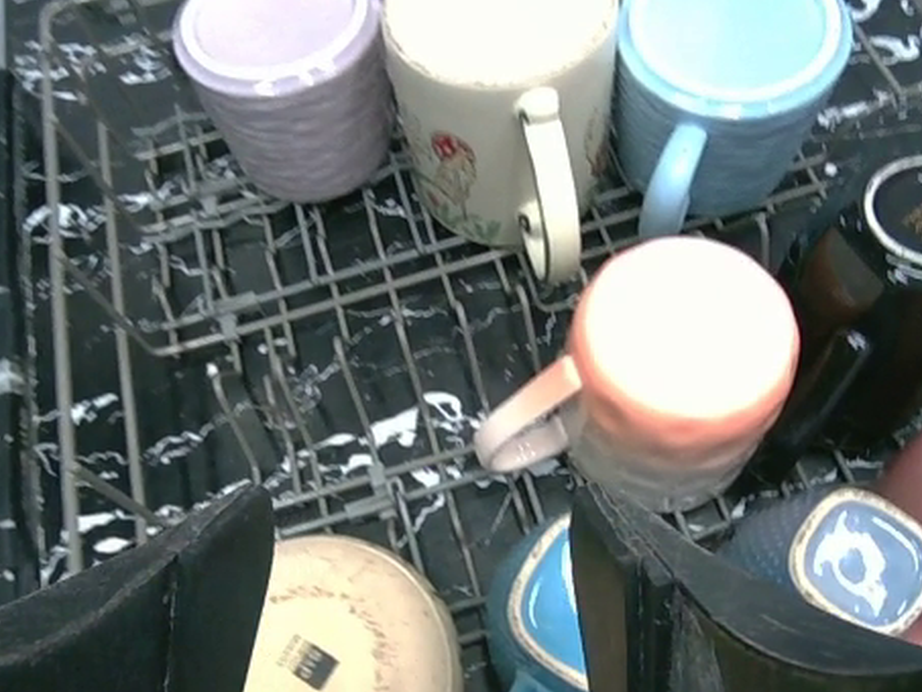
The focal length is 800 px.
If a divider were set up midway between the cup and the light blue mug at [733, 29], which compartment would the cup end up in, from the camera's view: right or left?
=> left
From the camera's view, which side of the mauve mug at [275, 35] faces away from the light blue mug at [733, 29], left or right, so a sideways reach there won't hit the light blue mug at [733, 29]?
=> left
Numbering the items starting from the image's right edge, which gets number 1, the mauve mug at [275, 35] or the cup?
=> the cup
